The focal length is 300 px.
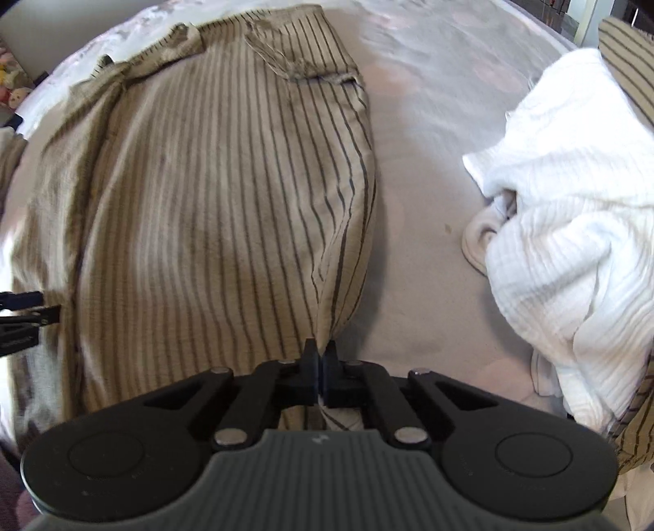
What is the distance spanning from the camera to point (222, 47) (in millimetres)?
361

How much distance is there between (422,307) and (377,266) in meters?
0.044

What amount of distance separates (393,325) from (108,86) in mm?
551

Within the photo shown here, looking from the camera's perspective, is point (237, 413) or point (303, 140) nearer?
point (237, 413)

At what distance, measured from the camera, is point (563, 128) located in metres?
0.145

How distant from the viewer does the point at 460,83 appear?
28.1 cm

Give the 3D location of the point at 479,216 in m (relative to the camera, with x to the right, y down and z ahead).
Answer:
(0.124, -0.044, 0.212)

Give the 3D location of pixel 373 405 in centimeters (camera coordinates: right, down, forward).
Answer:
(1.4, 3.5, 7.4)

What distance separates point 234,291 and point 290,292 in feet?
0.142

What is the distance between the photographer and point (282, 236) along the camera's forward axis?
0.234 m

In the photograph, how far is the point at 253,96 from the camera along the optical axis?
0.300 m

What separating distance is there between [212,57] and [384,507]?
0.513m

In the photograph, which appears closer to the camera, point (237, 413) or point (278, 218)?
point (237, 413)

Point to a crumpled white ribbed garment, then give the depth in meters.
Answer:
(572, 228), 0.123 meters

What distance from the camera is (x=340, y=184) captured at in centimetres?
24.2

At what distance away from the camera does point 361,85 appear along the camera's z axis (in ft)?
0.936

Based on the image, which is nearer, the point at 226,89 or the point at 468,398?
the point at 468,398

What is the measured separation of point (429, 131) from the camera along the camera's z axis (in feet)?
0.843
